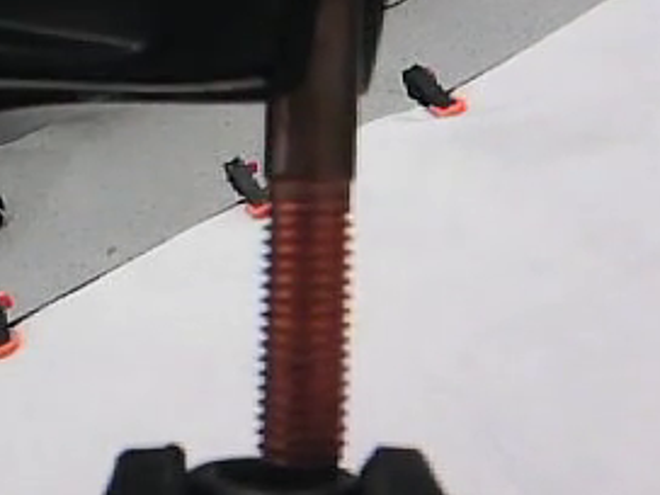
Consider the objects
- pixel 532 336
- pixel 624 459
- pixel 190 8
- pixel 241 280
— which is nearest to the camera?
pixel 190 8

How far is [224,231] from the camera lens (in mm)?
700

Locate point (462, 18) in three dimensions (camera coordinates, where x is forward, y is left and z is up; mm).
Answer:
(2370, -264, 458)

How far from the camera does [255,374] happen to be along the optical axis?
1.962ft

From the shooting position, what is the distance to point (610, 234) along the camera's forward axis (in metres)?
0.60

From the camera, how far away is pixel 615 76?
697mm

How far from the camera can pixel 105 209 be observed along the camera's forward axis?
227.4 centimetres

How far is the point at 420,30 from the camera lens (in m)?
2.39

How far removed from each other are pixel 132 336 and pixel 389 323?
149 millimetres

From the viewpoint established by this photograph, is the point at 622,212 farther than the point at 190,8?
Yes

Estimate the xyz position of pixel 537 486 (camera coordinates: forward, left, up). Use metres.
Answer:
(0.497, -0.084, -0.097)

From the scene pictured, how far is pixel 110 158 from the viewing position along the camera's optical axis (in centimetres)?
241.1

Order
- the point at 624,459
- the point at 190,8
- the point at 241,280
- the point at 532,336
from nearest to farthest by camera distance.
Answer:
the point at 190,8
the point at 624,459
the point at 532,336
the point at 241,280

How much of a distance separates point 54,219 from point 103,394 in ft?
5.69

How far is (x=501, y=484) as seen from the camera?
1.651 feet

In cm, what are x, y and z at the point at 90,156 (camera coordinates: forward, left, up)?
(244.4, 49.7, 18.9)

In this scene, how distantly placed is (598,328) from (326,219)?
464 millimetres

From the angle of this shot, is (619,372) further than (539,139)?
No

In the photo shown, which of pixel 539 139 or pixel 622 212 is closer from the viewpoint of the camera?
pixel 622 212

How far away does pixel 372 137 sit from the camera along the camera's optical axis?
72.6cm

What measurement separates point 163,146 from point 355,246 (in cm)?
177.3

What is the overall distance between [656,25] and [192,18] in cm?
66.5

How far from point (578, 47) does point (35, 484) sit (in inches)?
15.98
